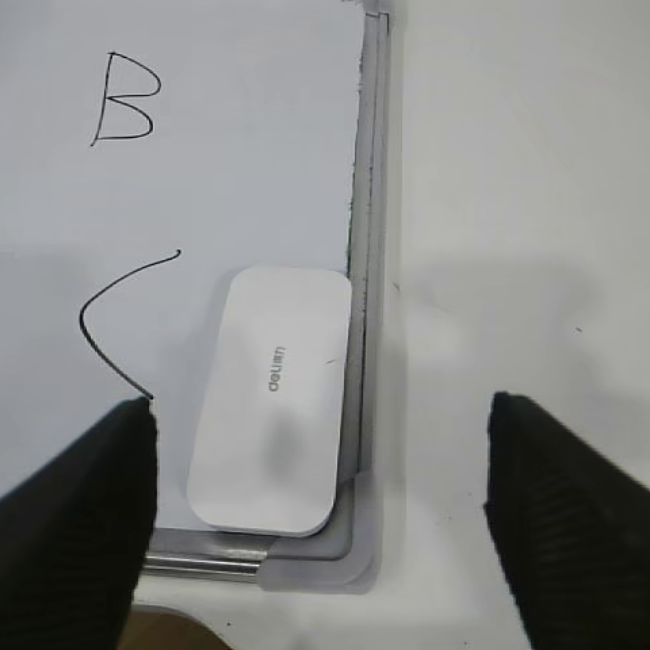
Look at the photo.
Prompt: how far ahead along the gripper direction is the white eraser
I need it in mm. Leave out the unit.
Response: 142

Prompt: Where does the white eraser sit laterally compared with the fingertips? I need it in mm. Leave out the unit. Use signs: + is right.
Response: -17

